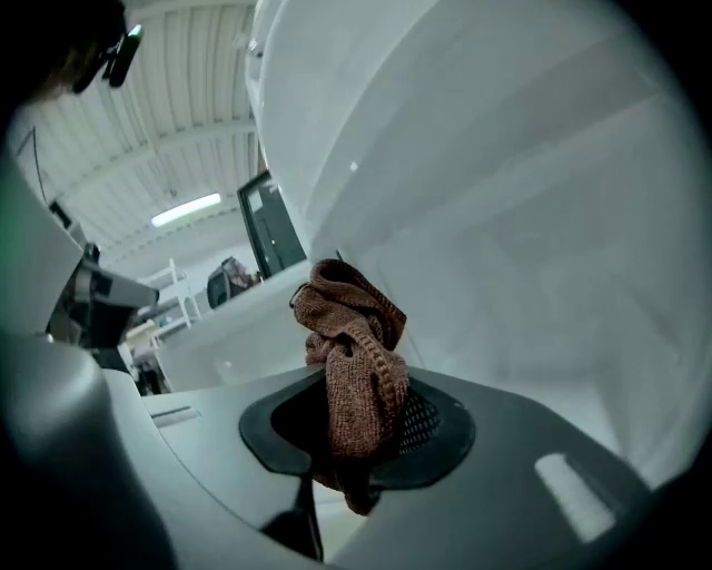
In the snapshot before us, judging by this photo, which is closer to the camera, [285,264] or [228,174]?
[285,264]

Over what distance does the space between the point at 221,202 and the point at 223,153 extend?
116.8 centimetres

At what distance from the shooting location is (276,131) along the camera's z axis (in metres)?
0.14

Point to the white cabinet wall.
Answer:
(523, 278)

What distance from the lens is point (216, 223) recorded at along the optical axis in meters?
2.91

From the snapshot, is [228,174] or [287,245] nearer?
[287,245]

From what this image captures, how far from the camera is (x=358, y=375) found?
0.246ft

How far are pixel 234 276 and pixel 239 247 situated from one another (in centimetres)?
218.0

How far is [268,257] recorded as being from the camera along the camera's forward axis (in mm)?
713

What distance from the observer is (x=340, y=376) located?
0.249 ft

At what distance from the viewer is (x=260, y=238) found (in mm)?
715

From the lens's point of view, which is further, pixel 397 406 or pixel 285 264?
pixel 285 264

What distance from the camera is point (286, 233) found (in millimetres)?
710

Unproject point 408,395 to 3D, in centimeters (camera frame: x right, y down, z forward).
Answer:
(2.5, 5.6, 7.0)

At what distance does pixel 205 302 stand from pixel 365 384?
4.35 metres

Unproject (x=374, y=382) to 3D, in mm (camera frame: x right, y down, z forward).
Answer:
(8, 49, 73)

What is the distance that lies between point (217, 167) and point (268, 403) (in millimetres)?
3589

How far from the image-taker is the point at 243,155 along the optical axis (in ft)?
6.89
